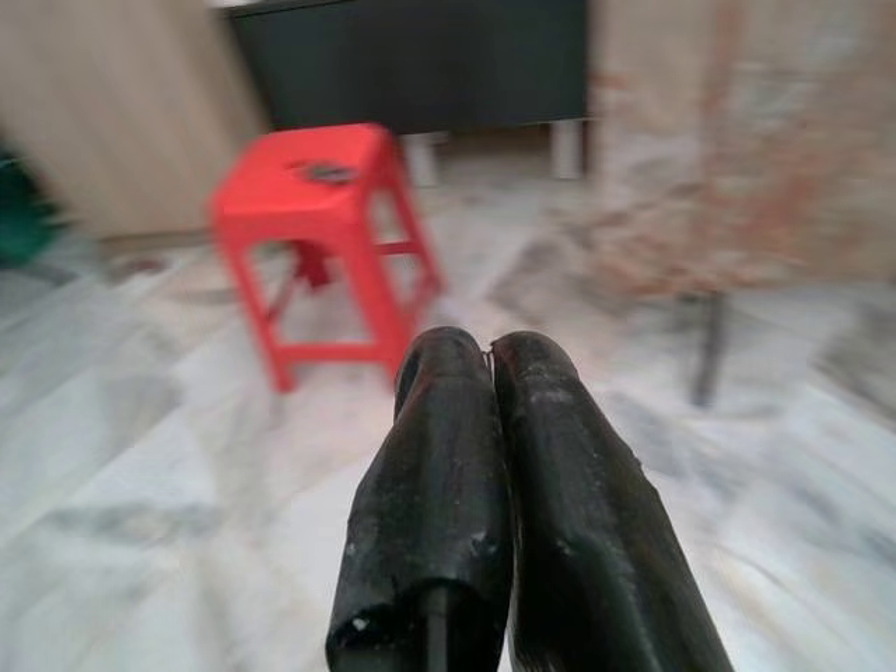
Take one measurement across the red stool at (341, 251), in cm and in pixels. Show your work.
True size: about 36.5 cm
Edges: (237, 288), (419, 224)
Apparent size = sqrt((419 - 237)^2 + (288 - 224)^2) = 193 px
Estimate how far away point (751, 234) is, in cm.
80.8
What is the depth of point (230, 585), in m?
0.898
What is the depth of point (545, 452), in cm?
6.3
